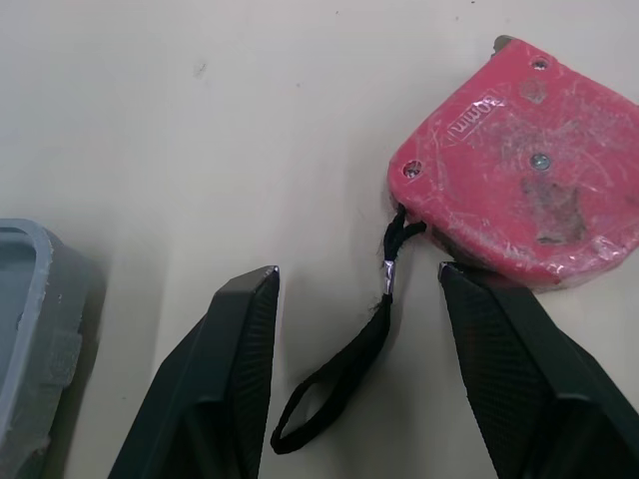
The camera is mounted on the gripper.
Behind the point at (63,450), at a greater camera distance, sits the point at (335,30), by 0.050 m.
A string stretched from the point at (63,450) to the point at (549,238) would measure 0.133 m.
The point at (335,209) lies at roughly 0.124 m from the camera.
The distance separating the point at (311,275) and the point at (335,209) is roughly 0.023 m.
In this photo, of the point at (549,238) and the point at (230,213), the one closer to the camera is the point at (549,238).
